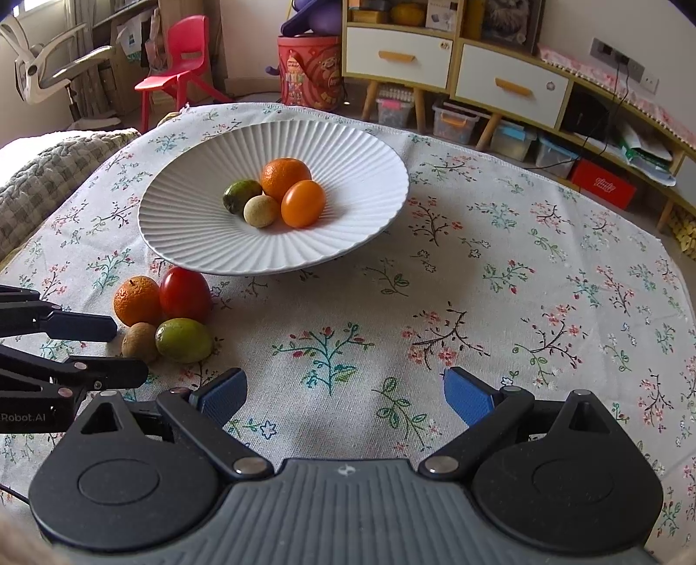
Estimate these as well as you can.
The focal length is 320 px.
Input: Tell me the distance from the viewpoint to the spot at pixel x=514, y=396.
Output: 0.081 meters
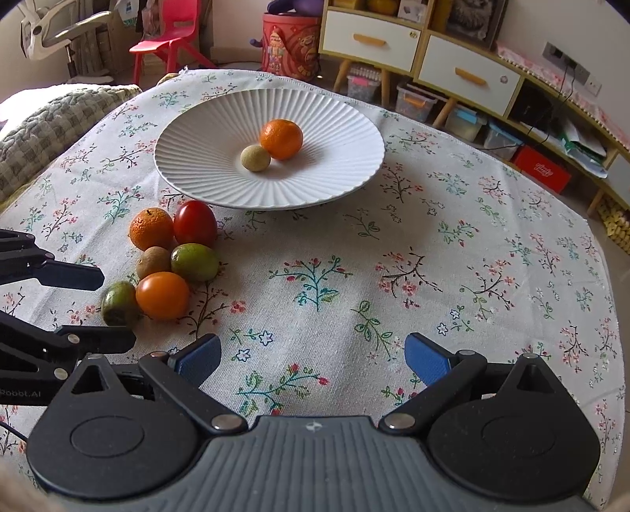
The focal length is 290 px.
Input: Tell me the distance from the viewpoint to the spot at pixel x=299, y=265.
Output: 0.212 meters
